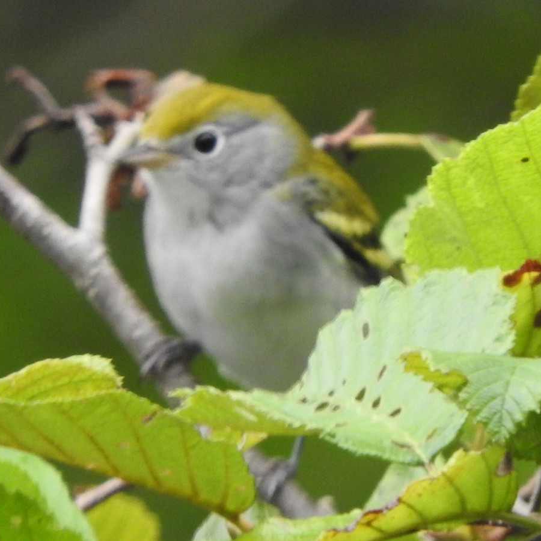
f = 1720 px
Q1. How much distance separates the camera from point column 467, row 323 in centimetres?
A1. 33.5 centimetres.

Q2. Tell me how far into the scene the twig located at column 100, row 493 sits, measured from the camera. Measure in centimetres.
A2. 41.9 centimetres.

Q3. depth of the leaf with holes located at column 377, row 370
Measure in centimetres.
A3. 34.0 centimetres.

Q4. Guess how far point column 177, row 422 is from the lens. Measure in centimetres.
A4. 33.3 centimetres.

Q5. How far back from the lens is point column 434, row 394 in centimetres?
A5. 33.8 centimetres.

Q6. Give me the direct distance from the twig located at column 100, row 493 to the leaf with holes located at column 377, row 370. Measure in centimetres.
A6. 10.6 centimetres.

